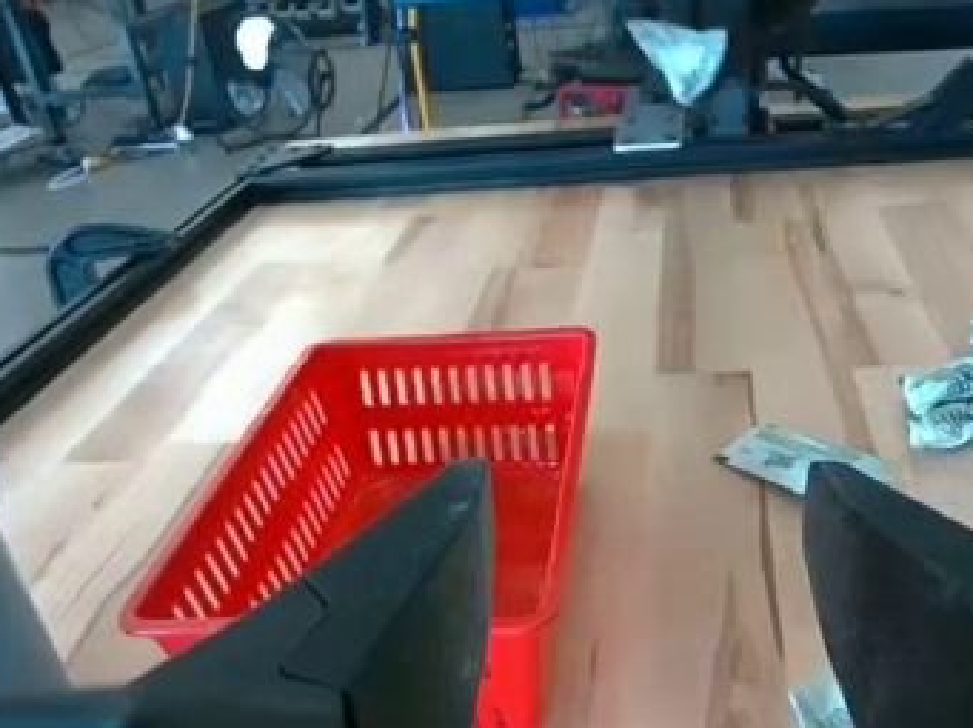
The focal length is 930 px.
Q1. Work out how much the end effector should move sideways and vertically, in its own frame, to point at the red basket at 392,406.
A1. Move 79 millimetres left and 92 millimetres down.

